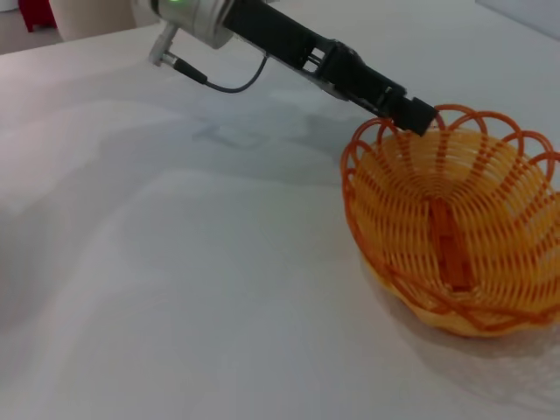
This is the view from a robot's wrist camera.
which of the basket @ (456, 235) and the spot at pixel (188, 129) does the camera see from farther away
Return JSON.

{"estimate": "spot at pixel (188, 129)"}

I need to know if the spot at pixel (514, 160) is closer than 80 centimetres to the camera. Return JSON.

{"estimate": true}

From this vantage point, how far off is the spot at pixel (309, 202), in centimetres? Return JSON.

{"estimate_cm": 35.1}

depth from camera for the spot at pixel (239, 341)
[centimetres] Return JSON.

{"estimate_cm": 26.6}

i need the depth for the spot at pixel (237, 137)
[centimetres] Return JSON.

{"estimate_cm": 42.7}

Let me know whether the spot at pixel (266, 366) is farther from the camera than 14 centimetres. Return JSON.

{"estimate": true}

